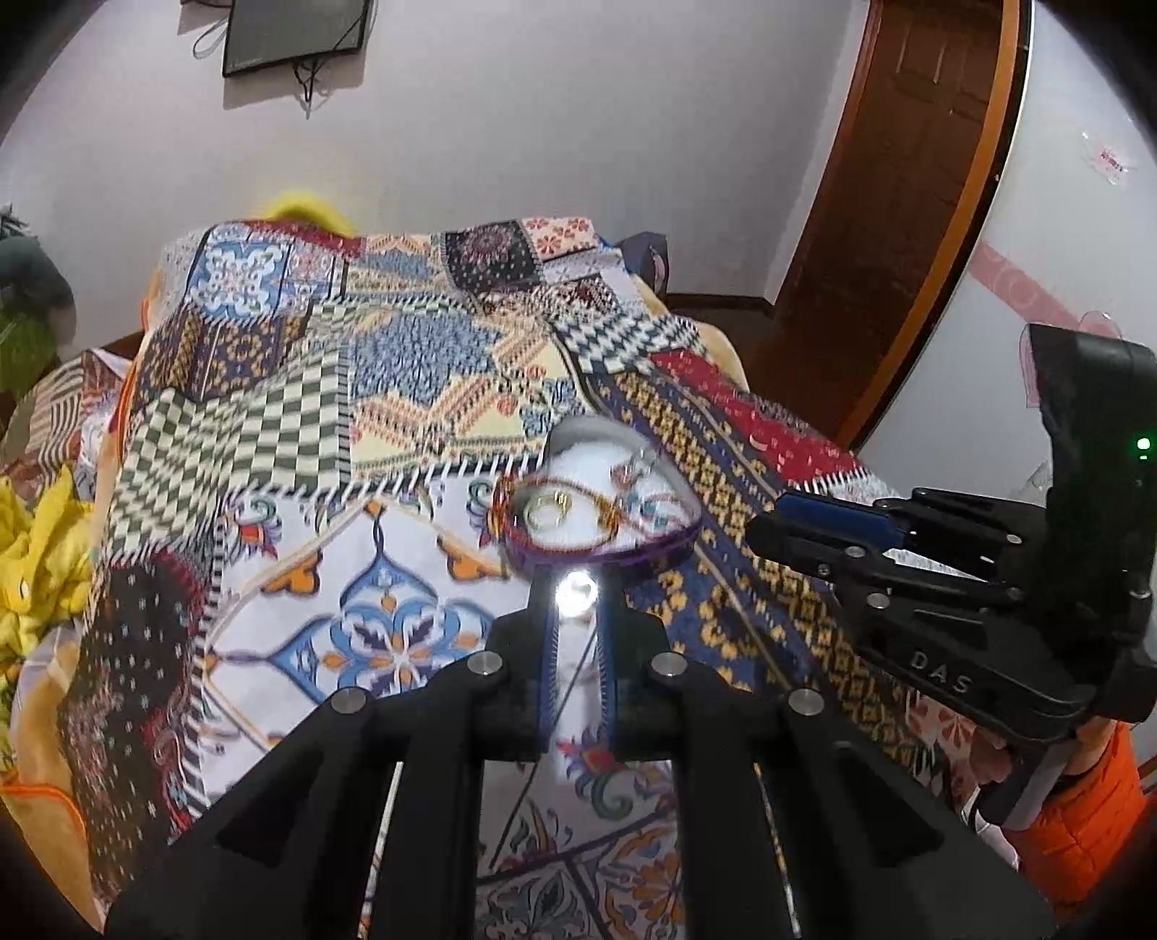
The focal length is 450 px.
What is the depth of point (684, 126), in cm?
122.7
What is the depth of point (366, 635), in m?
0.174
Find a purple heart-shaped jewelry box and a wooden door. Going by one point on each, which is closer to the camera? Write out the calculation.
Purple heart-shaped jewelry box: at (654, 553), depth ~ 21.2 cm
Wooden door: at (889, 189), depth ~ 121.1 cm
Comparison: 21.2 < 121.1
Closer to the camera: purple heart-shaped jewelry box
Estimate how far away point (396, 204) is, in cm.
108.7
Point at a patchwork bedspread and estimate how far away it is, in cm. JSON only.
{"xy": [377, 404], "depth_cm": 27.7}
